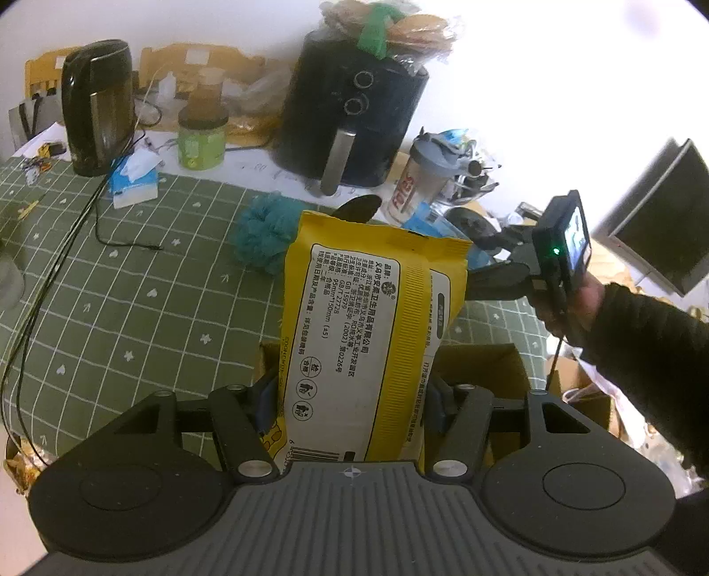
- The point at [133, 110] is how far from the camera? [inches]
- The point at [133, 110] sits about 19.3in away.
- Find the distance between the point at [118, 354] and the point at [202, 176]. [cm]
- ~37.6cm
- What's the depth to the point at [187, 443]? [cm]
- 31.1cm from the camera.
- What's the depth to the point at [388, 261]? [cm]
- Roughly 11.9cm from the viewpoint.
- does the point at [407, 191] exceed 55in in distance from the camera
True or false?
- false
